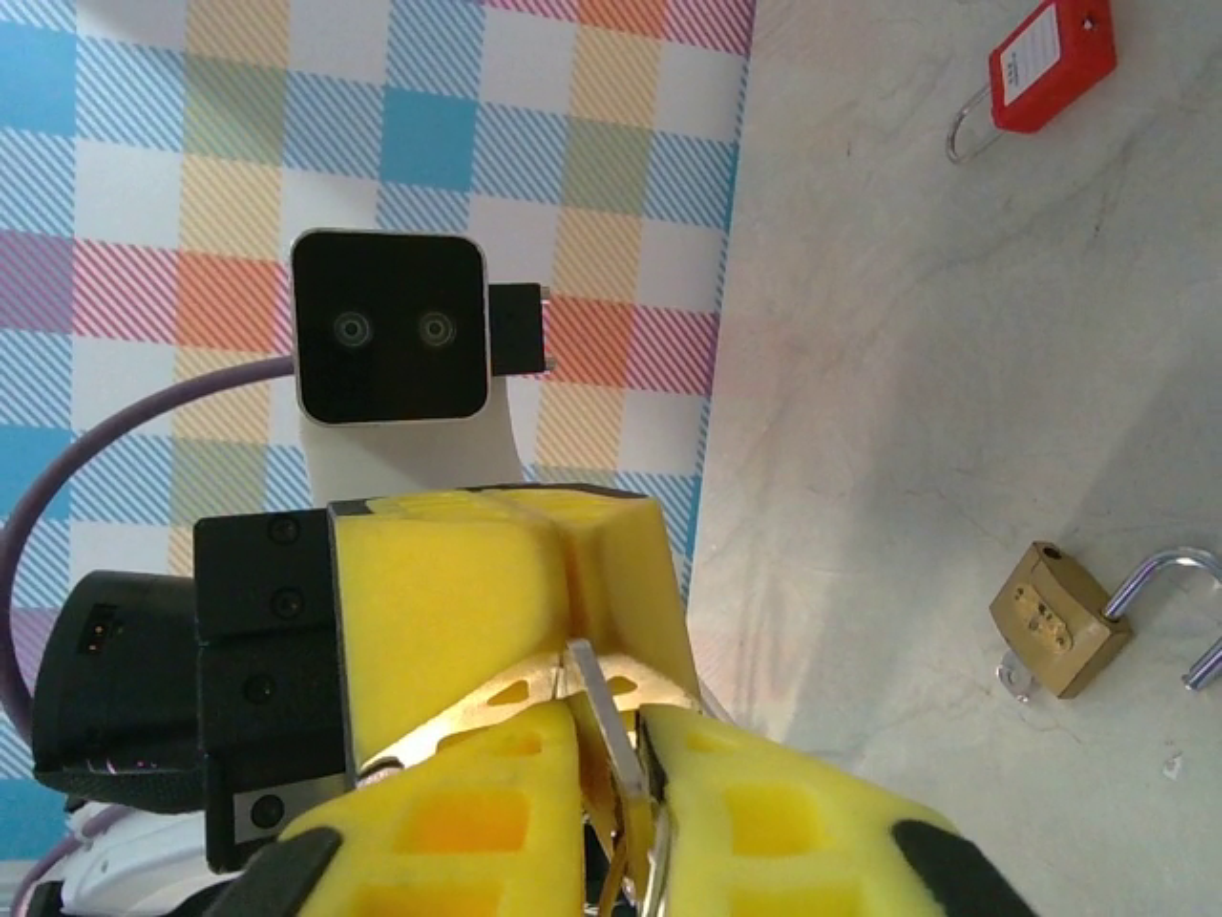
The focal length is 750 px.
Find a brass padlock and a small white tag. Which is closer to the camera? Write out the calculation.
Brass padlock: pixel (1058, 619), depth ≈ 28.4 cm
Small white tag: pixel (1033, 52), depth ≈ 31.3 cm
Comparison: 28.4 < 31.3
Closer: brass padlock
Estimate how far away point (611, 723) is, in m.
0.081
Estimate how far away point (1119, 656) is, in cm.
27.5
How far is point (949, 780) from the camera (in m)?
0.359
